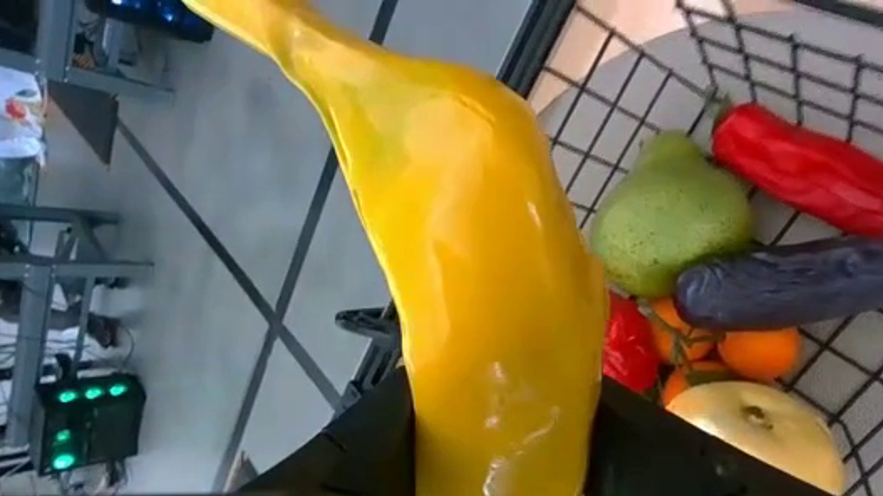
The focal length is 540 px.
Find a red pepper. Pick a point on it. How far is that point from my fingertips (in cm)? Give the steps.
Where the fingertips would meet: pixel (497, 402), depth ≈ 11.0 cm
Red pepper: pixel (828, 168), depth ≈ 25.6 cm
Ahead = object depth - fingertip depth = 25.6 - 11.0 = 14.6 cm
Right of the fingertips ≈ 17.2 cm
Down from the fingertips ≈ -8.5 cm
Distance = √(ahead² + right² + down²) = √(14.6² + 17.2² + (-8.5)²) = 24.1 cm
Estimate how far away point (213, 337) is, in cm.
267.6
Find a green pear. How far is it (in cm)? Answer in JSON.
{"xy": [669, 218], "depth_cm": 25.4}
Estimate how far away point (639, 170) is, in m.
0.28
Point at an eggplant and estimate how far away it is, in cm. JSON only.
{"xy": [828, 280], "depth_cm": 21.6}
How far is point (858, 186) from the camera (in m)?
0.25
